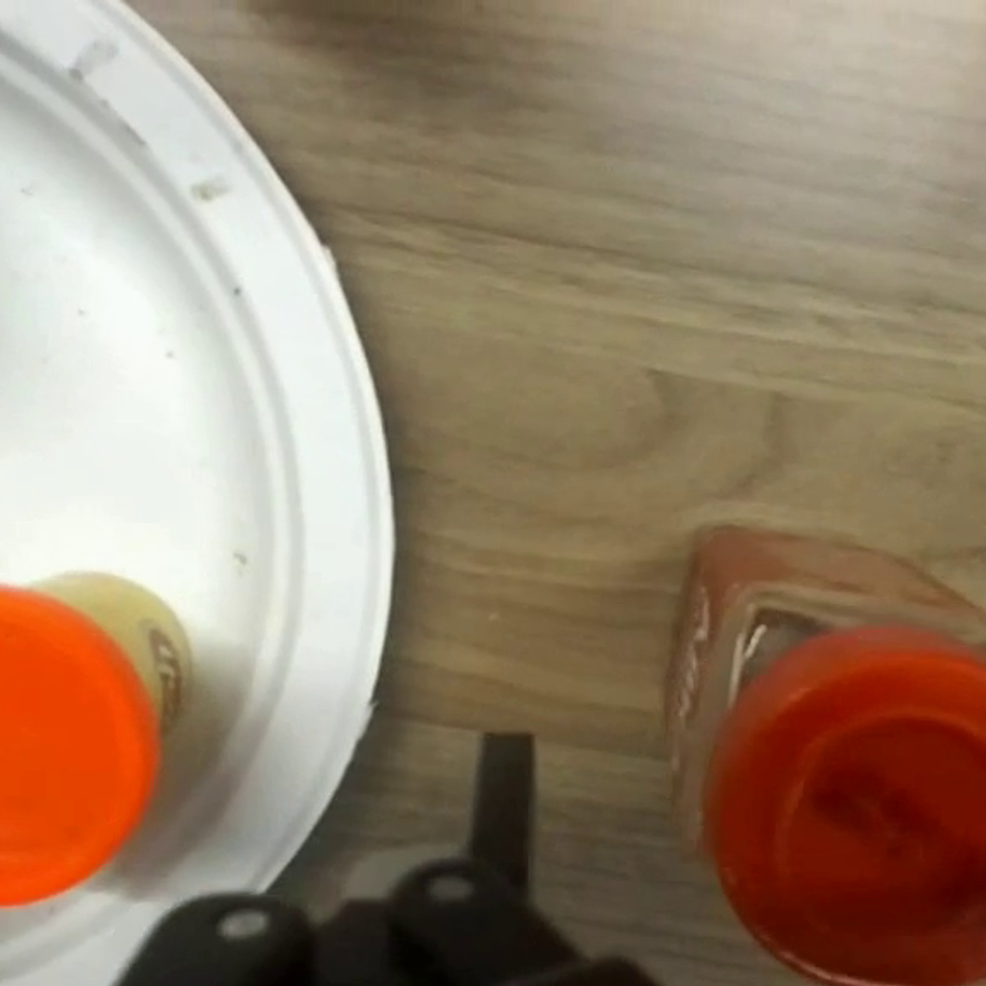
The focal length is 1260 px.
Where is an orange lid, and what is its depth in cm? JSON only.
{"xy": [895, 776], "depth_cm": 12.8}
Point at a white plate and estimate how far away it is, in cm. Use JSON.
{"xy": [62, 393], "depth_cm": 23.2}
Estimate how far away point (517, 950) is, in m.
0.111
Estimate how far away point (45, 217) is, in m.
0.225
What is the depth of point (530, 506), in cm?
24.5
